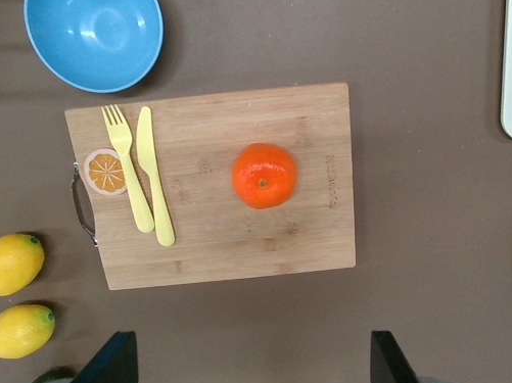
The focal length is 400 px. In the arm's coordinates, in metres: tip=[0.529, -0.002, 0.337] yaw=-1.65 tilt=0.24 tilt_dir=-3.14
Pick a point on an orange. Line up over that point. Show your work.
Orange: pixel (264, 171)
Where the gripper would land: (264, 167)
Gap right in the picture ≈ -0.001 m
Gap up in the picture ≈ -0.004 m
Picture right, in the arm's axes = (cos(yaw), sin(yaw)) = (cos(-1.65), sin(-1.65)) = (-0.079, -0.997)
Picture up, in the arm's axes = (-sin(yaw), cos(yaw)) = (0.997, -0.079)
Move = gap right × picture right + gap up × picture up = -0.001 × (-0.079, -0.997) + (-0.004) × (0.997, -0.079) = (-0.004, 0.001) m
Target = tip + move = (0.529, -0.002) + (-0.004, 0.001) = (0.525, -0.001) m
Length of the move = √((-0.004)² + 0.001²) = 0.004 m
Lined up to begin with (within 0.02 m)? 0.004 < 0.02, so yes
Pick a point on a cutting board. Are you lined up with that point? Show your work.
Cutting board: pixel (228, 241)
Where the gripper would land: (264, 167)
Gap right in the picture ≈ -0.050 m
Gap up in the picture ≈ -0.111 m
Picture right, in the arm's axes = (cos(yaw), sin(yaw)) = (cos(-1.65), sin(-1.65)) = (-0.079, -0.997)
Picture up, in the arm's axes = (-sin(yaw), cos(yaw)) = (0.997, -0.079)
Move = gap right × picture right + gap up × picture up = -0.050 × (-0.079, -0.997) + (-0.111) × (0.997, -0.079) = (-0.107, 0.059) m
Target = tip + move = (0.529, -0.002) + (-0.107, 0.059) = (0.422, 0.057) m
Length of the move = √((-0.107)² + 0.059²) = 0.122 m
Lined up (within 0.02 m)? 0.122 ≥ 0.02, so no
